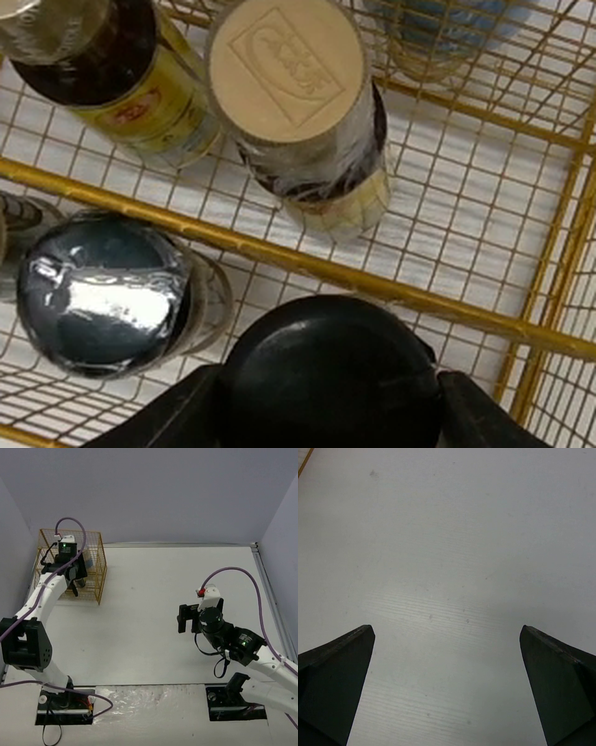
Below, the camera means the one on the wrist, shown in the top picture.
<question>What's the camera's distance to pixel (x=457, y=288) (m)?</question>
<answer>Around 0.303 meters.</answer>
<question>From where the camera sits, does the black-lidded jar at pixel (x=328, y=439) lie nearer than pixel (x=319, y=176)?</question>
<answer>Yes.</answer>
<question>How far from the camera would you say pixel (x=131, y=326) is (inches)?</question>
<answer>I'd say 6.7 inches.</answer>
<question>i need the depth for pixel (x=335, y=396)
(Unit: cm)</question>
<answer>Around 12.9 centimeters.</answer>
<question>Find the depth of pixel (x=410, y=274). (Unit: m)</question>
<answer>Around 0.303 meters.</answer>
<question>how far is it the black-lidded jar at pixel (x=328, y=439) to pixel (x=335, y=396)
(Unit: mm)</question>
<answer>Estimated: 8 millimeters.</answer>
